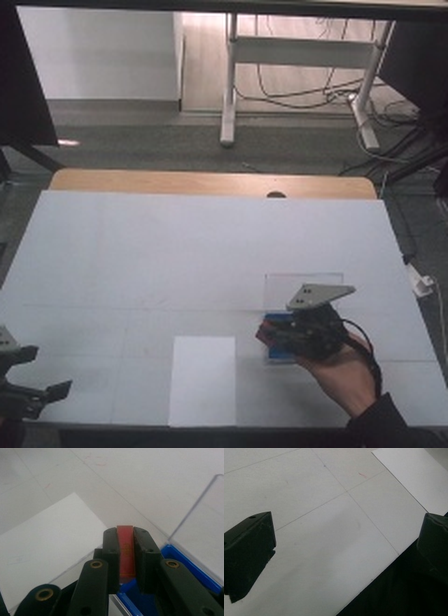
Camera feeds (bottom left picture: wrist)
**Question:** What's the camera depth reading for the surface at column 183, row 502? Give it in cm.
**Answer:** around 22.1 centimeters

**Question:** How far back from the lens is the blue tray located at column 176, row 554? Give it in cm.
**Answer:** around 16.5 centimeters

**Question:** Range to the surface at column 150, row 533? Give it in cm.
**Answer:** around 20.0 centimeters

**Question:** From the surface at column 54, row 512, how far is the blue tray located at column 176, row 554? Give it in cm.
**Answer:** around 17.8 centimeters

**Question:** So how far away from us is the surface at column 187, row 524 in this picture? Give it in cm.
**Answer:** around 20.2 centimeters

**Question:** How far apart, point to point, are the surface at column 187, row 524 and the surface at column 217, row 456? Give it in cm.
**Answer:** around 16.4 centimeters

